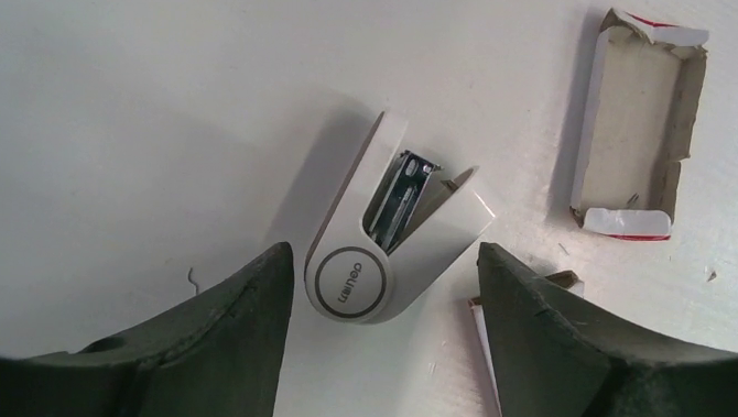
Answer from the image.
(1) I'd like the distance from the camera to pixel (588, 343). Use centimetres. Use a full sentence.
Solution: From the lens, pixel (588, 343) is about 7.1 cm away.
(2) Which is the more faraway one, pixel (567, 357) or pixel (688, 164)? Use a full sentence.
Solution: Between pixel (567, 357) and pixel (688, 164), the one lying at greater depth is pixel (688, 164).
(3) Find the depth of pixel (74, 65). Use centimetres. Use a full sentence.
Solution: Pixel (74, 65) lies at roughly 15.7 cm from the camera.
(4) Please tell me the depth of pixel (622, 75) as seen from the camera. Use centimetres. Use a full sentence.
Solution: In this image, the depth of pixel (622, 75) is roughly 17.1 cm.
(5) Find the depth of pixel (190, 177). Use centimetres. Use a full sentence.
Solution: The distance from the camera to pixel (190, 177) is 16.1 cm.
